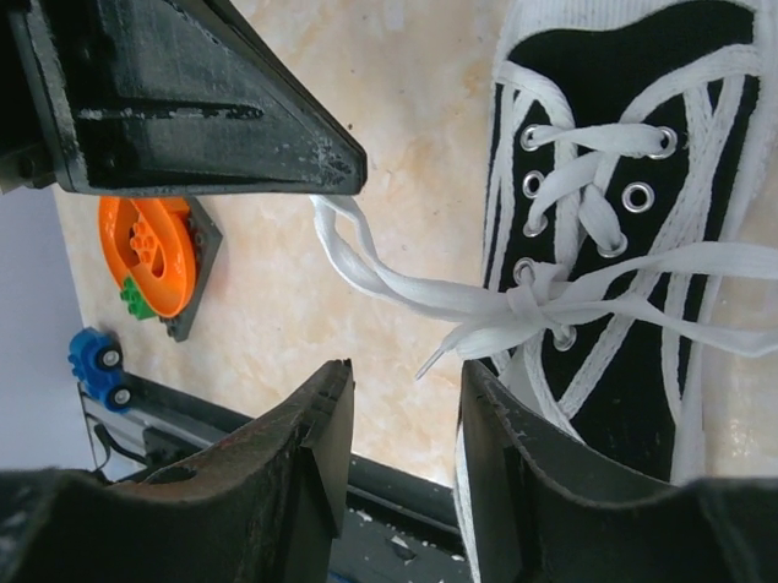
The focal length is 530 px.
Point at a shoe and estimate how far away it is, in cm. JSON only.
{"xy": [643, 82], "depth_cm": 14.6}
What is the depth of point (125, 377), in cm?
58.4
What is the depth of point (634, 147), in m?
0.143
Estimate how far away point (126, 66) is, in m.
0.149
